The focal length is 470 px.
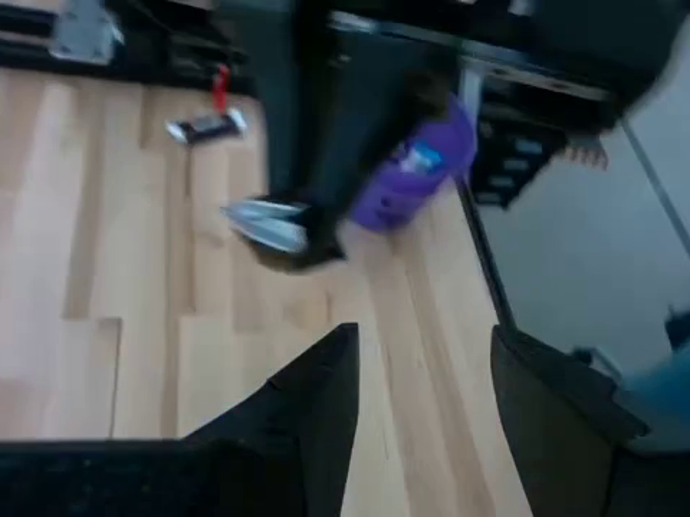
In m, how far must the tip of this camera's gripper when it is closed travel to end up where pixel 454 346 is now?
0.38

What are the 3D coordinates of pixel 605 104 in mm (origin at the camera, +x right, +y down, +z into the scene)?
(83, -49, 141)

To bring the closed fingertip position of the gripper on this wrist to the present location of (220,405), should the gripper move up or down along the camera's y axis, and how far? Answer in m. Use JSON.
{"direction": "down", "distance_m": 0.099}

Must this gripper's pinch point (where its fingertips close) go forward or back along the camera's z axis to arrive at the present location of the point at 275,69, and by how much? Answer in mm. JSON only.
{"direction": "forward", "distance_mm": 43}

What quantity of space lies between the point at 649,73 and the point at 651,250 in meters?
2.20

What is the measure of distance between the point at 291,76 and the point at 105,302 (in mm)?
327

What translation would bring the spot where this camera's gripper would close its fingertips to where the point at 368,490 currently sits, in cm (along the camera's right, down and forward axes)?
(0.0, 17.0, 27.0)

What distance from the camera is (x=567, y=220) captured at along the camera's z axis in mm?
1889

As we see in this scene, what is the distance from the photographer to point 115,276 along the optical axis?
418mm

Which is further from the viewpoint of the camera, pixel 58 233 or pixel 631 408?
pixel 58 233

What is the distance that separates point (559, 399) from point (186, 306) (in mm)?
391

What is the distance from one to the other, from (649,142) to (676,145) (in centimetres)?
13.7

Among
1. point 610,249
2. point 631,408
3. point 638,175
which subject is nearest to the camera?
point 631,408

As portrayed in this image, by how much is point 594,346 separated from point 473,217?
1.26m

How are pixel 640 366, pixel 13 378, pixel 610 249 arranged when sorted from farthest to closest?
pixel 610 249, pixel 640 366, pixel 13 378

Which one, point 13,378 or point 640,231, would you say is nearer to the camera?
point 13,378

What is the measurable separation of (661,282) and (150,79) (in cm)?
204.3

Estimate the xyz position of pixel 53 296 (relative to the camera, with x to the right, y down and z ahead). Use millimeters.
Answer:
(-235, 31, 397)

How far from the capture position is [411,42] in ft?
0.43

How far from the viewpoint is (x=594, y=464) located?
61 mm

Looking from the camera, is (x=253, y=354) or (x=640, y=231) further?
(x=640, y=231)

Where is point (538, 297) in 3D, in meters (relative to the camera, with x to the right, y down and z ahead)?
(0.701, 0.143, 1.630)

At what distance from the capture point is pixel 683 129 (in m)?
2.29

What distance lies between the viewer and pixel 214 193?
487mm

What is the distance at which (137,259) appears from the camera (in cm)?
43.2

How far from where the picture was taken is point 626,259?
184.9 cm

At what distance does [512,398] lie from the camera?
8.9cm
